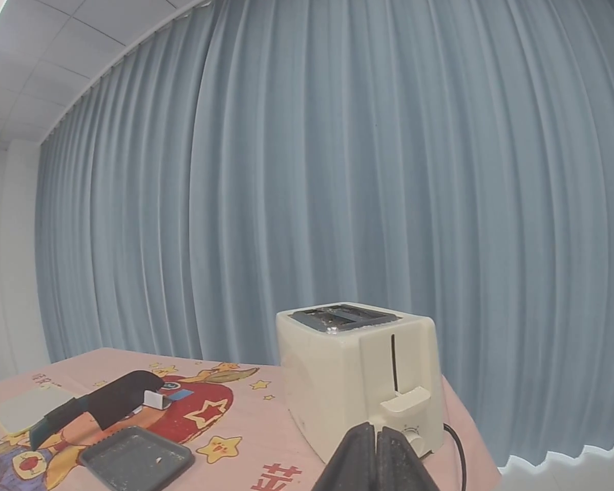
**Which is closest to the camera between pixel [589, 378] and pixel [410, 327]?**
Pixel [410, 327] is closer.

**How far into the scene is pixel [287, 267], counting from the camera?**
I'd say 113.8 cm.

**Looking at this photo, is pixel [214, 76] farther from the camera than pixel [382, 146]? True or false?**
true

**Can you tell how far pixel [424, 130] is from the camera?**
94.5 cm or so.

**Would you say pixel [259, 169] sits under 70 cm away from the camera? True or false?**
false

